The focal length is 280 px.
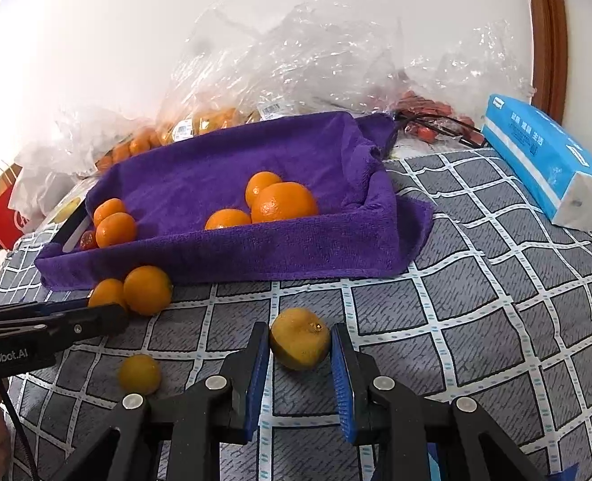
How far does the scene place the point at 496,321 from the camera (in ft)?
0.350

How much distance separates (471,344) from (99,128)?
54.7cm

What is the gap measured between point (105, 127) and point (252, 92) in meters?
0.265

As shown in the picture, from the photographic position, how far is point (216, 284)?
176 millimetres

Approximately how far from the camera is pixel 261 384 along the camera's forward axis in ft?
0.275

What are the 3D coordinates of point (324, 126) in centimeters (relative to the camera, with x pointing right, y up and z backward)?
(3.2, 12.9, -29.3)

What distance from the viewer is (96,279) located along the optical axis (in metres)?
0.182

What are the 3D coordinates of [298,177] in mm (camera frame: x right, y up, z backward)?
(2, 59, -251)

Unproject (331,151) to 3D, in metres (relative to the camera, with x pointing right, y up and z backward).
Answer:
(0.036, 0.093, -0.274)

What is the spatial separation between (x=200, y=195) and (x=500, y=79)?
17.11 inches

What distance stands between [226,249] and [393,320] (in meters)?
0.102

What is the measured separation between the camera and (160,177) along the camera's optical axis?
0.324 meters

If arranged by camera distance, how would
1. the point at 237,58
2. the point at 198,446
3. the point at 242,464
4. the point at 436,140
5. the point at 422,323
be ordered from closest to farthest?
the point at 198,446 < the point at 242,464 < the point at 422,323 < the point at 436,140 < the point at 237,58

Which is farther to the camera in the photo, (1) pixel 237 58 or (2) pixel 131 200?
(1) pixel 237 58

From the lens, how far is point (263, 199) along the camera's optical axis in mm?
169

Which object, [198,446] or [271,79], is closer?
[198,446]

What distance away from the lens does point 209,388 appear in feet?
0.231

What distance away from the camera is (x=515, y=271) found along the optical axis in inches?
5.04

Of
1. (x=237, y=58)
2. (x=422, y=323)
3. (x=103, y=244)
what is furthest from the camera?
(x=237, y=58)

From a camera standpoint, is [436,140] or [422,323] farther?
[436,140]

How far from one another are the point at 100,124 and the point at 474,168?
538 millimetres

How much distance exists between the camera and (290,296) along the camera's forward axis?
0.513 feet

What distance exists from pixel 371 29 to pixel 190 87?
0.987 feet
